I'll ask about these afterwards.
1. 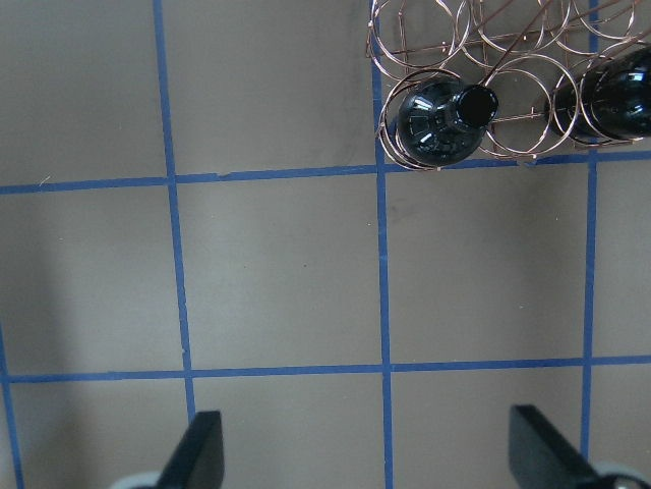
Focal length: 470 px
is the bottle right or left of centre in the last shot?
right

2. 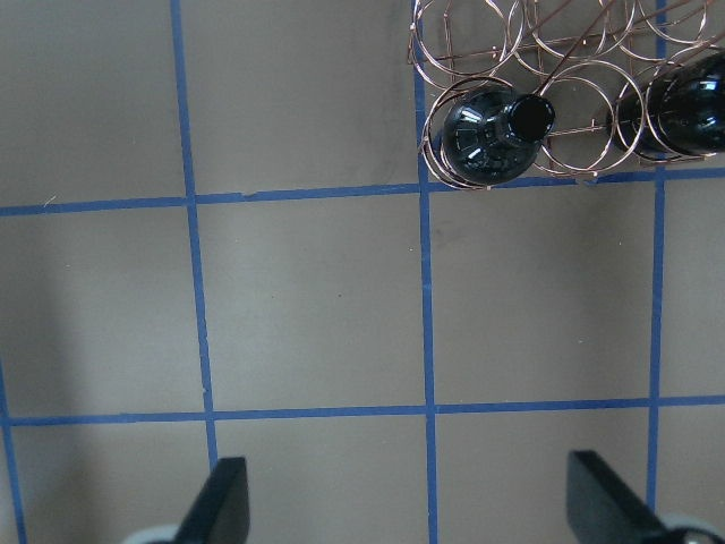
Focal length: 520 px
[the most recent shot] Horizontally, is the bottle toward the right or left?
right

